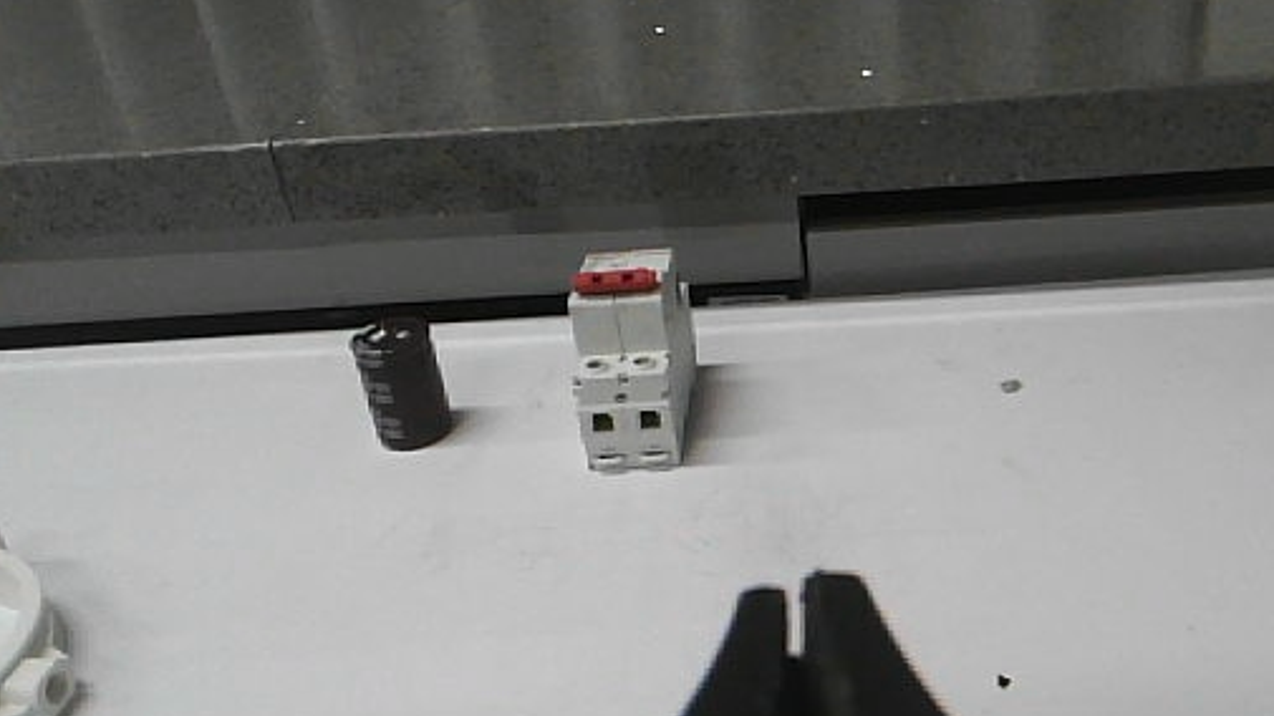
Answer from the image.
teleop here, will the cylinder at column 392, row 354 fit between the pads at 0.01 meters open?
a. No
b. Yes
a
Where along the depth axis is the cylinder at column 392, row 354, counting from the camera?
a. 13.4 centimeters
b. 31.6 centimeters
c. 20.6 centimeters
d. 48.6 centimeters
d
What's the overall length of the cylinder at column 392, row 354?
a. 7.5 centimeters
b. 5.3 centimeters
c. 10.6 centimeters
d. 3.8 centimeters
b
